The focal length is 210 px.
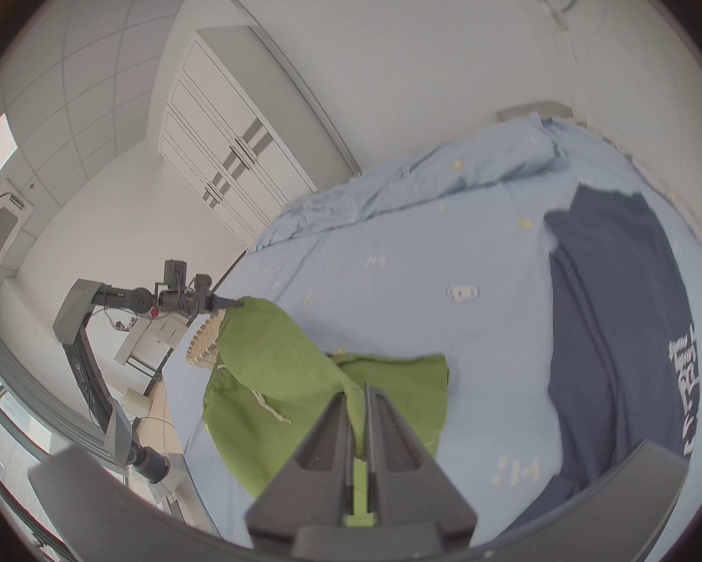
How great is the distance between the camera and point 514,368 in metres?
0.191

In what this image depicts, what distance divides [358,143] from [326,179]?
0.429m

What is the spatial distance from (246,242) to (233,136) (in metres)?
1.333

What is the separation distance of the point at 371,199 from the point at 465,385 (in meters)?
0.607

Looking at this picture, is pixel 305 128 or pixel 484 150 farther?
pixel 305 128

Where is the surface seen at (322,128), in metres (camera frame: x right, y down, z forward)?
(-0.230, -1.213, 1.409)

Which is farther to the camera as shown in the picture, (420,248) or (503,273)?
(420,248)

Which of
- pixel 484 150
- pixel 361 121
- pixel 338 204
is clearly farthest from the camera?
pixel 361 121

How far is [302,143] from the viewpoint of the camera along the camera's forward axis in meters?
1.260

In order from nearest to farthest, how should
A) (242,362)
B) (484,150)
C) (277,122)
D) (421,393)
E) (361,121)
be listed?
1. (421,393)
2. (242,362)
3. (484,150)
4. (277,122)
5. (361,121)

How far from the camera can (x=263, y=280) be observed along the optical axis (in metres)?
0.812

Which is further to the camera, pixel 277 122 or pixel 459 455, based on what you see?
pixel 277 122

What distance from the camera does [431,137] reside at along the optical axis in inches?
47.34

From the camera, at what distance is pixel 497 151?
0.421 m

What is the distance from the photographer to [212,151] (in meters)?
1.372

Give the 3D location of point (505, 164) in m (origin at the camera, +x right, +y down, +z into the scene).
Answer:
(0.389, -0.297, 0.401)

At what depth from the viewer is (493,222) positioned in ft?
1.177

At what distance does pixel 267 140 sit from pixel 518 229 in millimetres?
1486

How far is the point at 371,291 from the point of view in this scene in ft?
1.380

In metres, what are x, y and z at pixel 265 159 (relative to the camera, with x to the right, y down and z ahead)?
(-0.618, -0.878, 1.297)

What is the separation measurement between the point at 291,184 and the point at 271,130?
411 mm

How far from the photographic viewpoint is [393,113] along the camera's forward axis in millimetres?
1179

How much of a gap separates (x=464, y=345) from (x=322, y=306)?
1.040ft
